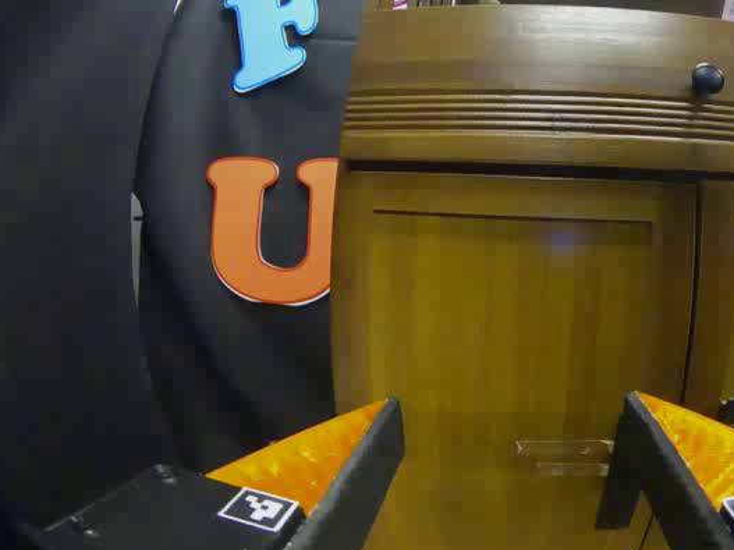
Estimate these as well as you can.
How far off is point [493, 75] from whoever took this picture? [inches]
11.1

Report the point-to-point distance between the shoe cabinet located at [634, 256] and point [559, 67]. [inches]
6.6

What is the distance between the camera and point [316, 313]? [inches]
31.8

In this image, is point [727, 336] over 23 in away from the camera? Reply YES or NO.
NO

